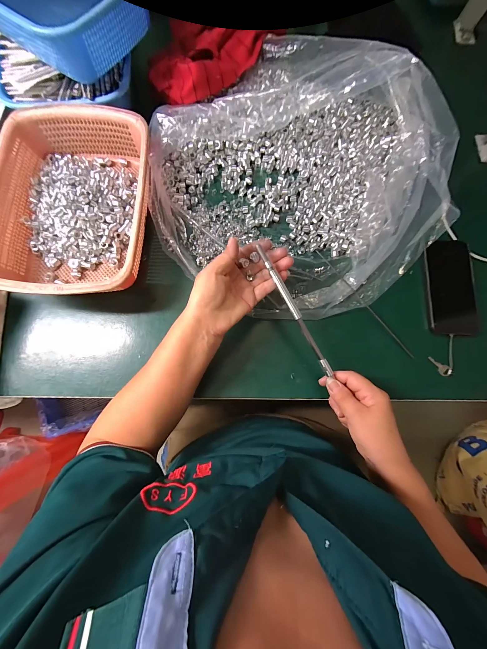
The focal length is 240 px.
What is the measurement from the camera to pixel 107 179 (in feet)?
1.314

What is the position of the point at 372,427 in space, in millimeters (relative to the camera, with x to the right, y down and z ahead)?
(156, 125, 295)

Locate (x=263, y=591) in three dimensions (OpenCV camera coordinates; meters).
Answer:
(0.013, 0.168, 0.153)

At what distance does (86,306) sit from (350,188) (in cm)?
48.1

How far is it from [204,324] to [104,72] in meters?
0.435

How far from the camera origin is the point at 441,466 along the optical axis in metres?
0.991

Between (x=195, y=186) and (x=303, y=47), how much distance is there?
0.854ft

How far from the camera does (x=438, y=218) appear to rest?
38.2 centimetres

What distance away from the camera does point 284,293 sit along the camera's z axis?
323 millimetres

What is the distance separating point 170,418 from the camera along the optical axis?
0.323 meters

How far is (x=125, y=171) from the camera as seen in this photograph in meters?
0.419

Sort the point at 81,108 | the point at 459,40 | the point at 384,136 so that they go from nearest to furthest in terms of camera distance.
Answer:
the point at 81,108, the point at 384,136, the point at 459,40

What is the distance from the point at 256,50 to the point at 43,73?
0.334 m

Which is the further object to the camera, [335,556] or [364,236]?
[364,236]

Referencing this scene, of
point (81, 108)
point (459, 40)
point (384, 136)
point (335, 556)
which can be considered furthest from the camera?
point (459, 40)

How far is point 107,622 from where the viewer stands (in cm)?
12.2

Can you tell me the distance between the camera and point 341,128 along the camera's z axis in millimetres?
419

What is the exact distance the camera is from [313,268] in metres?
0.408

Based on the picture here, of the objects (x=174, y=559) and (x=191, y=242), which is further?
(x=191, y=242)

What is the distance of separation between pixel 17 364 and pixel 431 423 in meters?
1.661

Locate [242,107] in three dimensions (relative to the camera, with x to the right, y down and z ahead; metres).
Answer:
(-0.001, -0.375, 0.422)

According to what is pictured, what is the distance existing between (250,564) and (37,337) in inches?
16.23

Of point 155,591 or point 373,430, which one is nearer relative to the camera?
point 155,591
